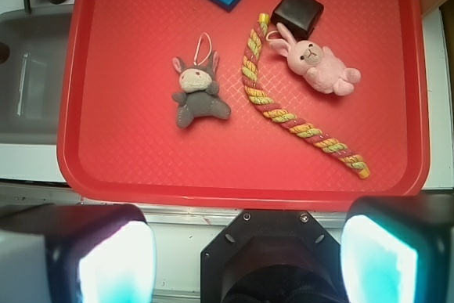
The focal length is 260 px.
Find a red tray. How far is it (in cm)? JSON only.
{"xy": [86, 54], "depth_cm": 30.0}
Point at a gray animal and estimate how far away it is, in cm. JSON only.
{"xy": [199, 91], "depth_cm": 26.2}
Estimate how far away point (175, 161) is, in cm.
28.6
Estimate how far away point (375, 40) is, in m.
0.29
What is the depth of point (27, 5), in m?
0.30
